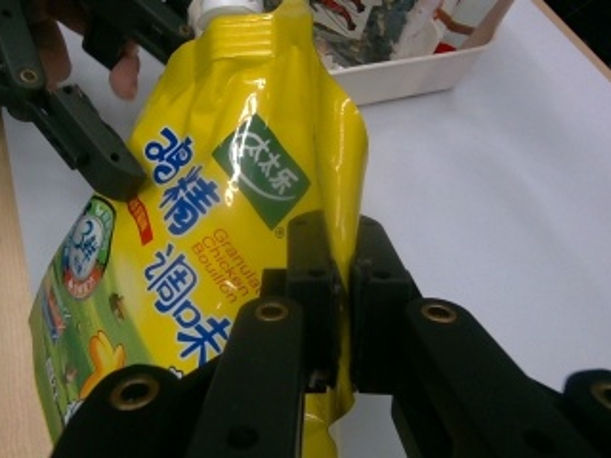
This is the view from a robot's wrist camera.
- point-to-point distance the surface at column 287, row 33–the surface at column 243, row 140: 3.3 cm.
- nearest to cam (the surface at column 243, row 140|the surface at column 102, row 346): The surface at column 243, row 140.
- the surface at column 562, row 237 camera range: 29.9 cm.
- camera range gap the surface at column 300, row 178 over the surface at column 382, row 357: 2.5 cm.
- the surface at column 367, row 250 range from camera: 8.9 cm.
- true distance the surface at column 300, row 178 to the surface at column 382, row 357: 4.8 cm.
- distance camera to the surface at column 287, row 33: 11.5 cm.
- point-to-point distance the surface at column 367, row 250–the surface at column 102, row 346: 10.3 cm.
